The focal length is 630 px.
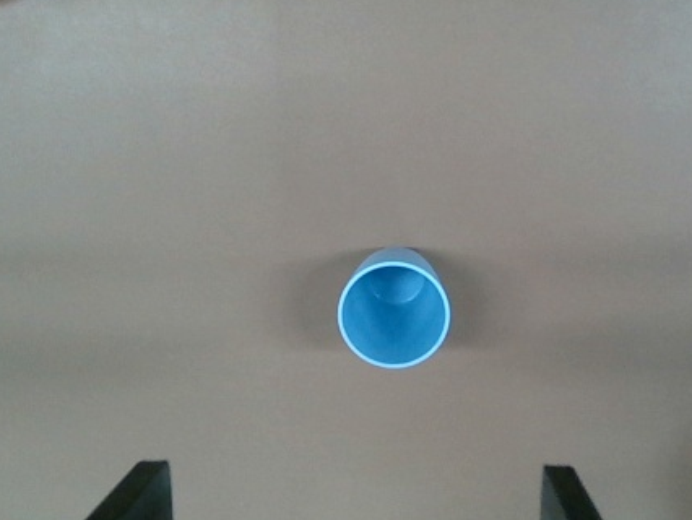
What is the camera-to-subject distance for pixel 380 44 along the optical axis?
19.51 inches

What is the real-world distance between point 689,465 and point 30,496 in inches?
24.66

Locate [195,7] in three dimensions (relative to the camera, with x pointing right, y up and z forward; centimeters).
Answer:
(-11.7, 19.9, 50.3)

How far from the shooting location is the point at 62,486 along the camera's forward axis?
0.624m

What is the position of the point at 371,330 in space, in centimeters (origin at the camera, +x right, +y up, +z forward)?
(2.0, -5.4, 48.3)

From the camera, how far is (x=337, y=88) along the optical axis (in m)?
0.507

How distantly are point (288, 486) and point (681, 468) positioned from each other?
0.370 m

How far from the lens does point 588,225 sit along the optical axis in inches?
20.25

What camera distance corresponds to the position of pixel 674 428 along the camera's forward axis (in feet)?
1.812

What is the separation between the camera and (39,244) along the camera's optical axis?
0.564 metres

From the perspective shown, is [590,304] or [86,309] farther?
[86,309]

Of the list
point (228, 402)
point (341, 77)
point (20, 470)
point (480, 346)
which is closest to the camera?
point (341, 77)

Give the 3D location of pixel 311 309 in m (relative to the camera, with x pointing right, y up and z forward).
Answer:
(-0.029, -0.043, 0.556)

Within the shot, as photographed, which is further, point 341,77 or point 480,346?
point 480,346

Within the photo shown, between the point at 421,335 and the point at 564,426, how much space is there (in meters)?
0.193

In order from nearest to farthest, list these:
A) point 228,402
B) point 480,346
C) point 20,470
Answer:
point 480,346 → point 228,402 → point 20,470

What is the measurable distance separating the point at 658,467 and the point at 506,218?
0.923 ft

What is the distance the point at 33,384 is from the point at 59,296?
91mm

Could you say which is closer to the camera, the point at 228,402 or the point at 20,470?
the point at 228,402

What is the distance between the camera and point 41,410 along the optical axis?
0.605 meters

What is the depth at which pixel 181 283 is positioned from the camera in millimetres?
561

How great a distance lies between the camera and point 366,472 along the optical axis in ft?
1.940

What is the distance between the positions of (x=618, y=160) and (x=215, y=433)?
1.415 ft
